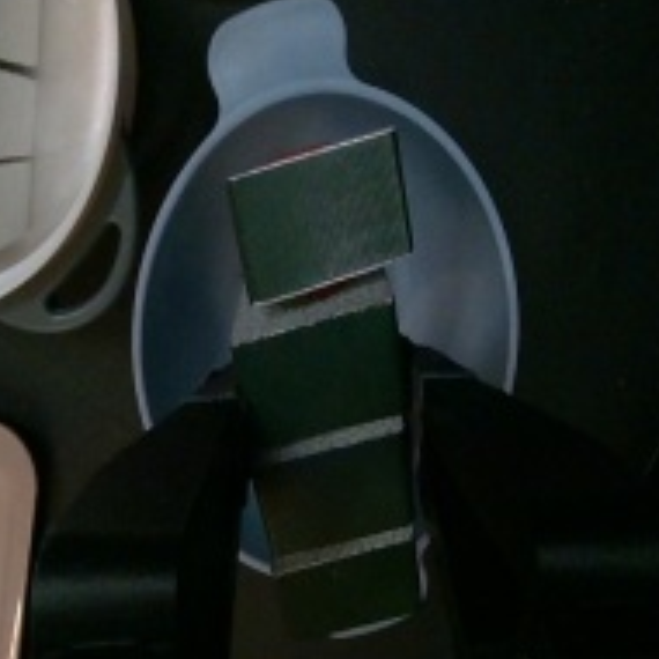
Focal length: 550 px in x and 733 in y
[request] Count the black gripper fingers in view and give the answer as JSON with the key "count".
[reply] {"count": 2}
[request] Please tell me the depth of the spot at (81,116) as seen from the camera.
[reply] 184 millimeters
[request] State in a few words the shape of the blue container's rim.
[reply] Oval, with a rounded tab
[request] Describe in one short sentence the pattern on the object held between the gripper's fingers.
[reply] It has wide dark green sections separated by narrow, speckled silvery-grey bands.
